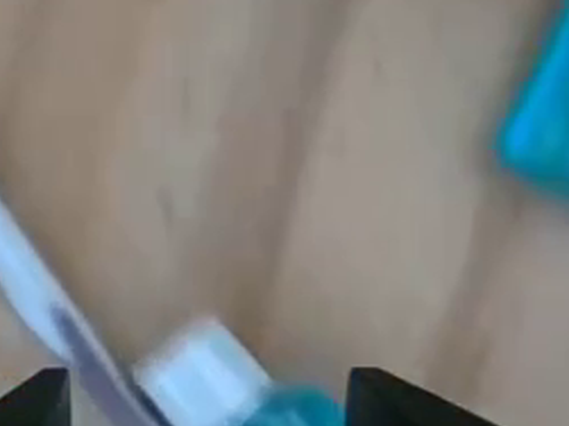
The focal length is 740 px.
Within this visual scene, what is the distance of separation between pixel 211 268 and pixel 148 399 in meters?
0.034

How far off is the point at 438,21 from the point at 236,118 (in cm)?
4.8

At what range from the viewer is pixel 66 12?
16.9 centimetres

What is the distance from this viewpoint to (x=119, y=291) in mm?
165

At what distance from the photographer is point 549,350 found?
170 mm

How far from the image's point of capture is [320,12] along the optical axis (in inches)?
6.78

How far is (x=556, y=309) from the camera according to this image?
170 mm

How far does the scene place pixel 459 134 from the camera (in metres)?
0.172

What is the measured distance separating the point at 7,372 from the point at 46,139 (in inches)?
2.21

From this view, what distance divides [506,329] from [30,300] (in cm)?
10.5

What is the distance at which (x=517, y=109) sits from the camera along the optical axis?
0.553 feet

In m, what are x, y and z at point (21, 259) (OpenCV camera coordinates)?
(-0.059, 0.010, 0.157)

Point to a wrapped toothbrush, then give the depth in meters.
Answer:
[3,268], 0.157 meters

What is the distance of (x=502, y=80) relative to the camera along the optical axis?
173 millimetres

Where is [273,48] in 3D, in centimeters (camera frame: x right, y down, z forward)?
(-0.4, -3.7, 17.1)
